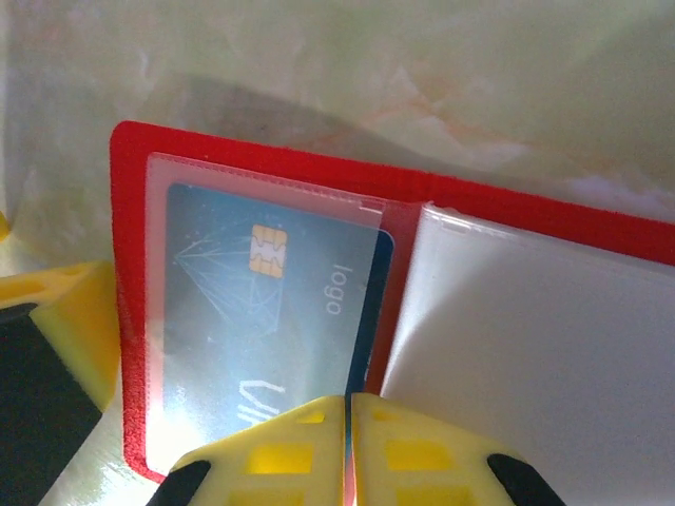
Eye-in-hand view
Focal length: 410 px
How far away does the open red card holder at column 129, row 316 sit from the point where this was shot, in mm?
110 millimetres
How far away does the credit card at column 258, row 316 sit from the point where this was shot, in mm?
96 millimetres
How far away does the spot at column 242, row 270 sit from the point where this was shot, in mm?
95 millimetres
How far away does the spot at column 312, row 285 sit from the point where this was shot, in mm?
90 millimetres
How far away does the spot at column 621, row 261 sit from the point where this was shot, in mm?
67 millimetres
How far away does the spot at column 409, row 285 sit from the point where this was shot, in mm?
82 millimetres
